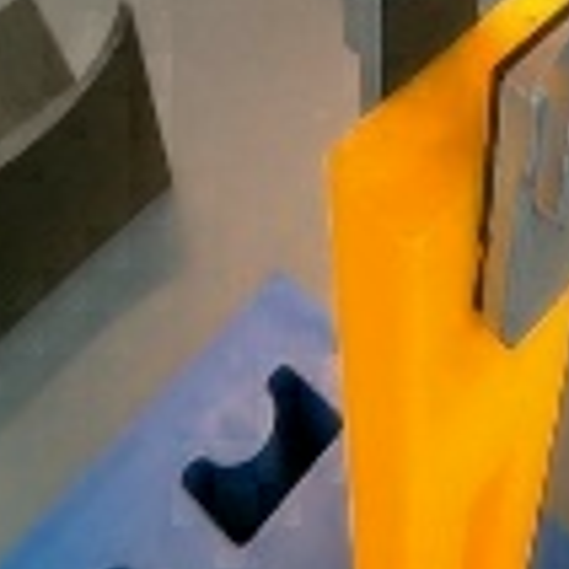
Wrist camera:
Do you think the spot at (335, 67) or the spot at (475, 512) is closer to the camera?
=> In this photo, of the spot at (335, 67) and the spot at (475, 512), the one closer to the camera is the spot at (475, 512).
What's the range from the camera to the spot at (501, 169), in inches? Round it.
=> The camera is separated from the spot at (501, 169) by 5 inches.
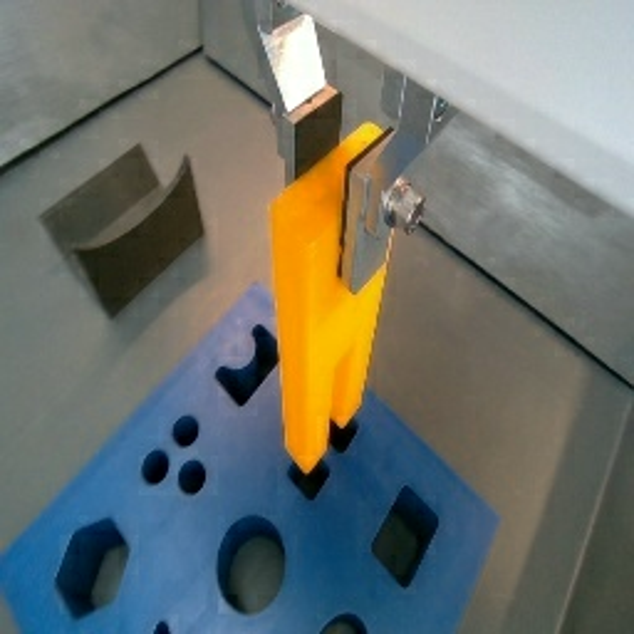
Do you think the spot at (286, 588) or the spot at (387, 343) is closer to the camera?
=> In this photo, of the spot at (286, 588) and the spot at (387, 343), the one closer to the camera is the spot at (286, 588).
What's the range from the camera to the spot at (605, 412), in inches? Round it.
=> The camera is separated from the spot at (605, 412) by 13 inches.
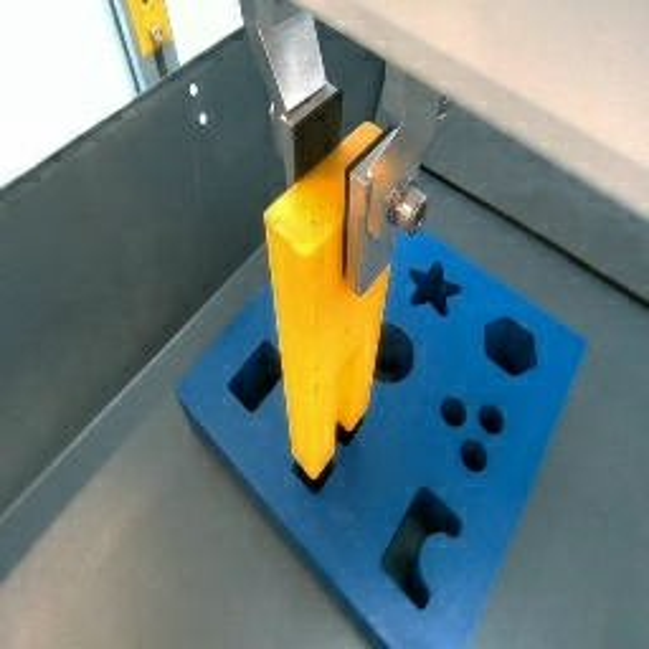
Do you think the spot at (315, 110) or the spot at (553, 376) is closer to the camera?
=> In this photo, of the spot at (315, 110) and the spot at (553, 376), the one closer to the camera is the spot at (315, 110).
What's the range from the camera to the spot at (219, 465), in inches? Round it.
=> The camera is separated from the spot at (219, 465) by 13 inches.
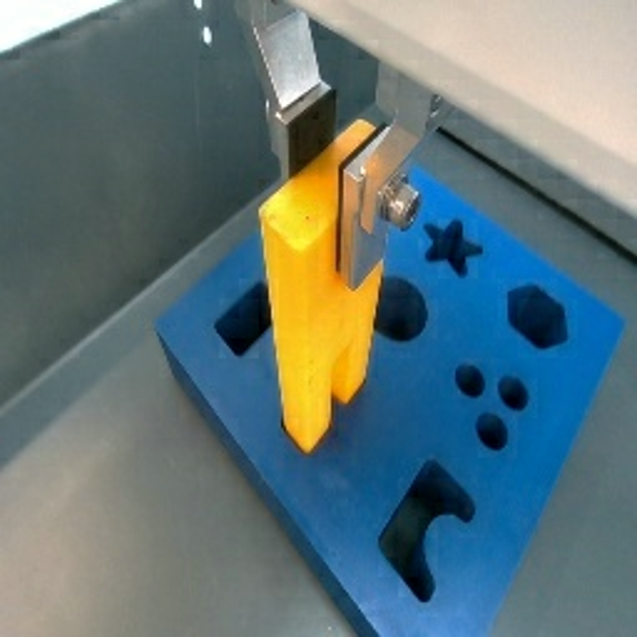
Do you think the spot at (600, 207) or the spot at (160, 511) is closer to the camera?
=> In this photo, of the spot at (600, 207) and the spot at (160, 511), the one closer to the camera is the spot at (160, 511).
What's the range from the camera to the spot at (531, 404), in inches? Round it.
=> The camera is separated from the spot at (531, 404) by 9 inches.
